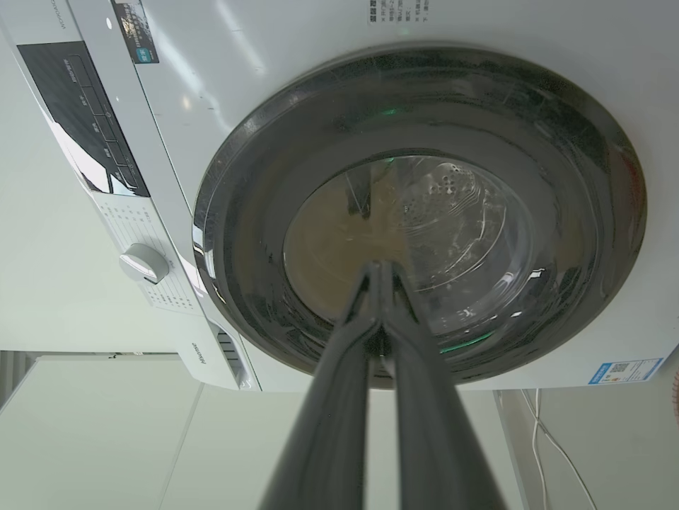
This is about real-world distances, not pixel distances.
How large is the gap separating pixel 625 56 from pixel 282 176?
331mm

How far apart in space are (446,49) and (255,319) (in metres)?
0.38

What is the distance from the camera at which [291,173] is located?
33.1cm

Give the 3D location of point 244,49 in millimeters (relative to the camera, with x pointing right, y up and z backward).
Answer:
(-81, 175, -301)

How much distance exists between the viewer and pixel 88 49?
334 mm

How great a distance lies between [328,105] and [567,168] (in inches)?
9.04

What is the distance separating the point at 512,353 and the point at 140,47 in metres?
0.57

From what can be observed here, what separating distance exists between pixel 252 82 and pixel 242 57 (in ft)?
0.07

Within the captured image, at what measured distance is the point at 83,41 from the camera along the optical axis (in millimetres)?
330

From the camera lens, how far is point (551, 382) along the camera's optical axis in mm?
572

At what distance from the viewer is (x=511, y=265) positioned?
441mm

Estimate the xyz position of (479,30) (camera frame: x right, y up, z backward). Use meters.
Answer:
(0.116, 0.187, -0.274)

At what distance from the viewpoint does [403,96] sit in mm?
272

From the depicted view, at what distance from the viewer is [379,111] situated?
0.929ft

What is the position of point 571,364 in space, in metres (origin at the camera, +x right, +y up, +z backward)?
(0.387, -0.183, -0.543)

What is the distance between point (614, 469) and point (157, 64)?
1099 millimetres

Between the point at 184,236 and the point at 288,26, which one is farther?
the point at 184,236

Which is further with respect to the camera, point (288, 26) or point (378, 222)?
point (378, 222)

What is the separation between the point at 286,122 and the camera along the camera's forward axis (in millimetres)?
289

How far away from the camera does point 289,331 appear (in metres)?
0.51

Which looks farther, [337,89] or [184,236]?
[184,236]

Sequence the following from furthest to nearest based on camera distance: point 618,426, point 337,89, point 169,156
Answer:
point 618,426
point 169,156
point 337,89

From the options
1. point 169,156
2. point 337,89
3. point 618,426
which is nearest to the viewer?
point 337,89
